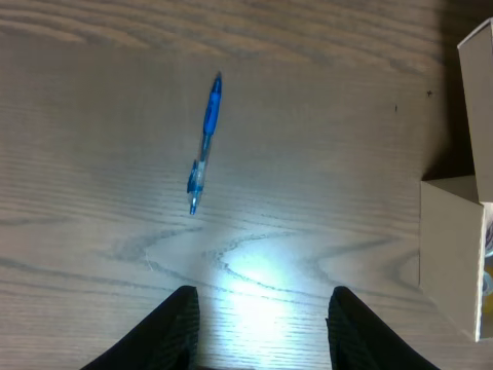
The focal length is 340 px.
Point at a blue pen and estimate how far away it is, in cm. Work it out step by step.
Position in the image: (195, 180)
Edges: (190, 212), (217, 73)
Size in pixels = sqrt((217 - 190)^2 + (212 - 73)^2) = 142 px
Real size ≈ 14.7 cm
Distance = focal length * real size / size in pixels = 340 * 14.7 / 142 = 35.2 cm
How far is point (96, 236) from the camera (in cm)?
36.2
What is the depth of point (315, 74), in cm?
33.8
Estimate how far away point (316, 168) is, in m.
0.36
